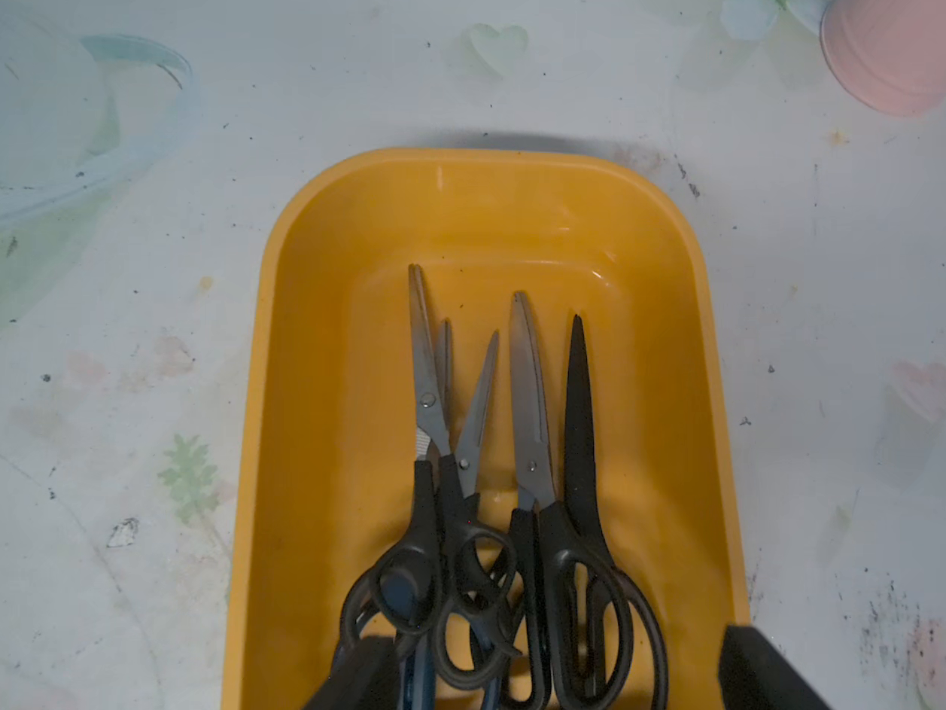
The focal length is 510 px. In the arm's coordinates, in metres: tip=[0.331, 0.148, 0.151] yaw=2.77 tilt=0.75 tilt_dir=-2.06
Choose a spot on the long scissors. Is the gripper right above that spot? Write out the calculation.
Long scissors: at (546, 535)
Spot straight below the gripper: (517, 582)
Offset right in the image: about 0.013 m
Offset up in the image: about 0.016 m
Image right, in the arm's axes = (cos(yaw), sin(yaw)) = (cos(2.77), sin(2.77)) = (-0.932, 0.363)
Image up, in the arm's axes = (-sin(yaw), cos(yaw)) = (-0.363, -0.932)
Move = offset right * image right + offset up * image up = 0.013 * (-0.932, 0.363) + 0.016 * (-0.363, -0.932) = (-0.018, -0.010) m
Goal = tip + move = (0.331, 0.148) + (-0.018, -0.010) = (0.313, 0.138) m
Distance to move = sqrt((-0.018)^2 + (-0.010)^2) = 0.021 m
Lined up (within 0.02 m)? 0.021 >= 0.02, so no
